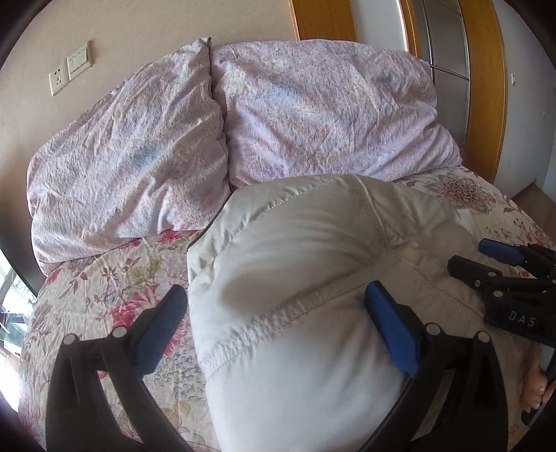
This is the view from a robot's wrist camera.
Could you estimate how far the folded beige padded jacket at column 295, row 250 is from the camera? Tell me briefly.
That's 4.4 in.
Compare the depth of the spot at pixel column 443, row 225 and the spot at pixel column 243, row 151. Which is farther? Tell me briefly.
Probably the spot at pixel column 243, row 151.
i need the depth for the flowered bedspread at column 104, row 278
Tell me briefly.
I'd say 11.0 in.
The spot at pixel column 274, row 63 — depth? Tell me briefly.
Depth: 12.2 in.
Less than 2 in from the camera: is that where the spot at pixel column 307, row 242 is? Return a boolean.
False
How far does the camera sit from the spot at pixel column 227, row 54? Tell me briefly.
Estimated at 11.9 in.
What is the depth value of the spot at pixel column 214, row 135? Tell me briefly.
Maybe 13.4 in.
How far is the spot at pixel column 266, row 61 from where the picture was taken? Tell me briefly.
I'd say 12.3 in.
